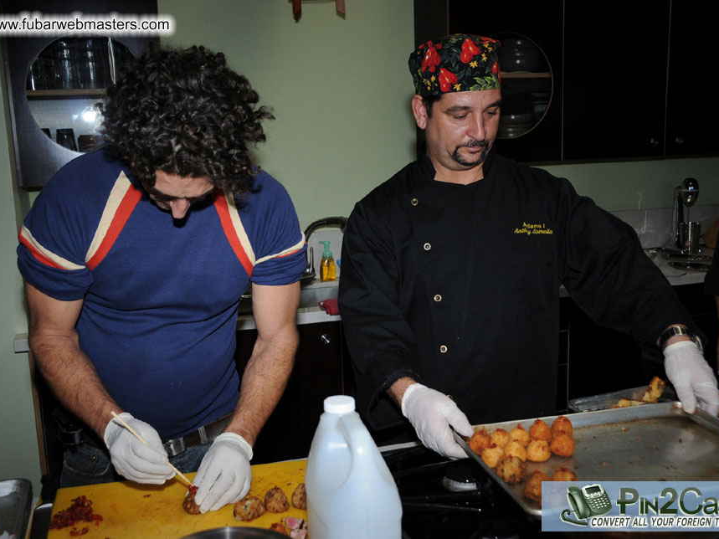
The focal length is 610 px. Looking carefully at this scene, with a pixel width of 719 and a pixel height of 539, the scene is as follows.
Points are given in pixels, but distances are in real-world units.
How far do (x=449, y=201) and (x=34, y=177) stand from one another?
1.86 m

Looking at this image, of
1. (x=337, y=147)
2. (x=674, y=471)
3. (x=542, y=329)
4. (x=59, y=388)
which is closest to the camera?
(x=674, y=471)

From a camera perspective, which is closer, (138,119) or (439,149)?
(138,119)

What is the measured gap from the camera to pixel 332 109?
3167 mm

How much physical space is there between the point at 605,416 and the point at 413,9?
2.53 metres

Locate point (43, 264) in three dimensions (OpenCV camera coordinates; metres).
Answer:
(-0.72, -0.01, 1.38)

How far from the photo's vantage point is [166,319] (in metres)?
1.54

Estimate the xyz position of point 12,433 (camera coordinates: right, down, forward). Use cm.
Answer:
(-149, 70, 260)

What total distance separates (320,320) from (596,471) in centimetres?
171

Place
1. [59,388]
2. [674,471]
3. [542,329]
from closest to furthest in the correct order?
[674,471]
[59,388]
[542,329]

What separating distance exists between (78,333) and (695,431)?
1.45 meters

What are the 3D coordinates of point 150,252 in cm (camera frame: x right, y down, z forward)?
(-51, -4, 147)

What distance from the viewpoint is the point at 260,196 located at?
5.12 feet

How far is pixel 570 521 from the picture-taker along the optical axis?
37.1 inches

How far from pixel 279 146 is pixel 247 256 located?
167 cm

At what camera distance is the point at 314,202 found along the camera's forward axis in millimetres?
3231

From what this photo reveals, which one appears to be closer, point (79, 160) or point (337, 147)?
point (79, 160)

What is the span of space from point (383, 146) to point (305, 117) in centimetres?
45

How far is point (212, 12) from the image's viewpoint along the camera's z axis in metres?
2.92

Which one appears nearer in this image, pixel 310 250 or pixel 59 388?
pixel 59 388

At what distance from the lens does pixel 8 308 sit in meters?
2.53

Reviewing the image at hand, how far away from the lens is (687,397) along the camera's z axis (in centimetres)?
135

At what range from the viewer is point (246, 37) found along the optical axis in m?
2.99
